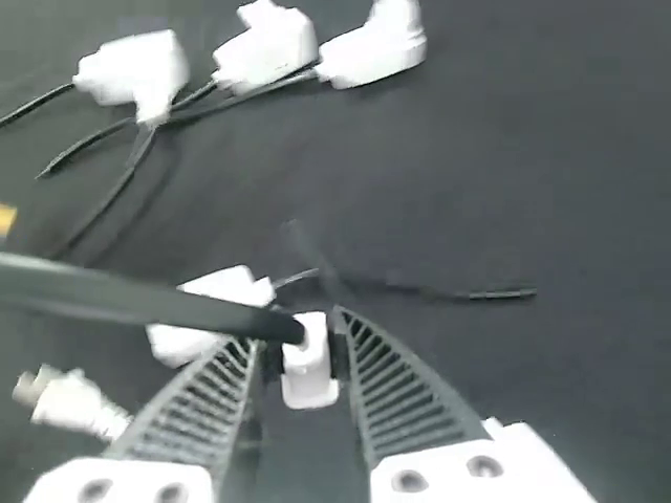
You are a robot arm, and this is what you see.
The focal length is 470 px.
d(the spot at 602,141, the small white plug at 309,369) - 24.1 cm
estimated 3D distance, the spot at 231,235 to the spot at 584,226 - 18.7 cm
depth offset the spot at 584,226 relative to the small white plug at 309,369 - 13.3 cm
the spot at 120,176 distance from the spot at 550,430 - 25.8 cm
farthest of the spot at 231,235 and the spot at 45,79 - the spot at 45,79
